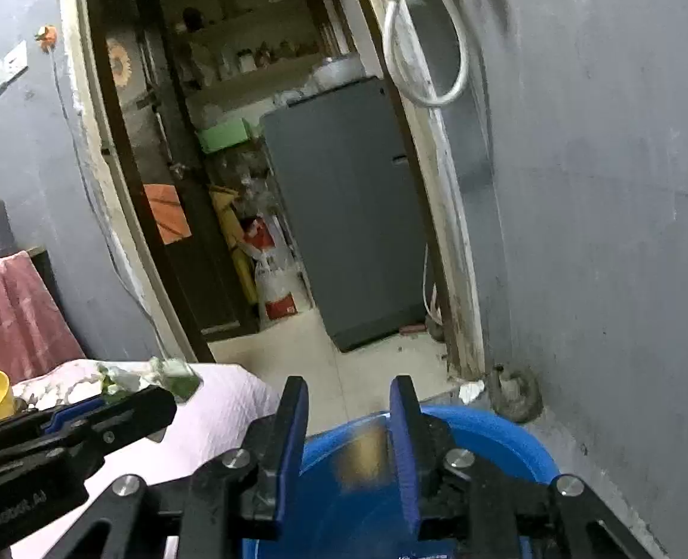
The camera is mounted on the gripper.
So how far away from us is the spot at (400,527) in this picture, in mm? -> About 393 millimetres.
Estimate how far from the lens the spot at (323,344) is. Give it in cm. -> Its depth is about 143.1 centimetres.
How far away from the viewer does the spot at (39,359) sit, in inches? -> I'd estimate 22.0 inches.
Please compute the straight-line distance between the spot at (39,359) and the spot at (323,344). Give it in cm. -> 104.1 centimetres
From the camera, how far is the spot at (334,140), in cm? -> It's about 107.9 centimetres away.
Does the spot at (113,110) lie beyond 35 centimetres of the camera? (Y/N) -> Y
